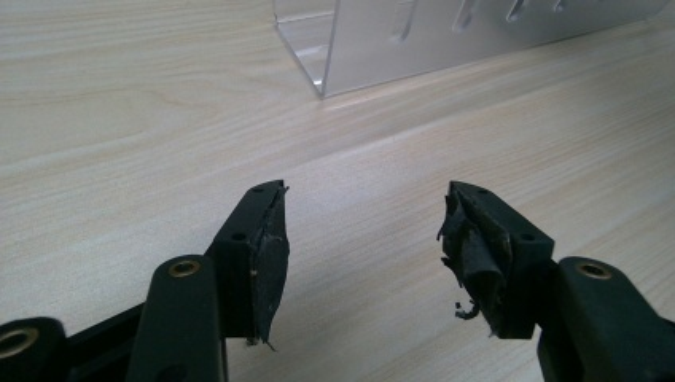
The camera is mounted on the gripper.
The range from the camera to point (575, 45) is 10 in.
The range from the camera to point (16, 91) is 6 in.
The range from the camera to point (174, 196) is 6 in.
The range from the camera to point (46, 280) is 5 in.
